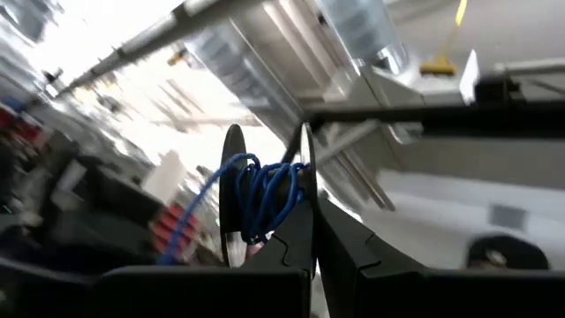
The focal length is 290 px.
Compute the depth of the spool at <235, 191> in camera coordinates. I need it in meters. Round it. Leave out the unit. 0.13
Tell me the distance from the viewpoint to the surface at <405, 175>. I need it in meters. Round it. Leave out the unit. 3.79
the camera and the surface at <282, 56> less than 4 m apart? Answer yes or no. Yes.
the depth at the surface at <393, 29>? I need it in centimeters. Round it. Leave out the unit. 160
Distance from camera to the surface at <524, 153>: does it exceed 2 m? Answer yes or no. Yes.
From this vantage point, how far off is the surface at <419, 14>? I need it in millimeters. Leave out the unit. 1856
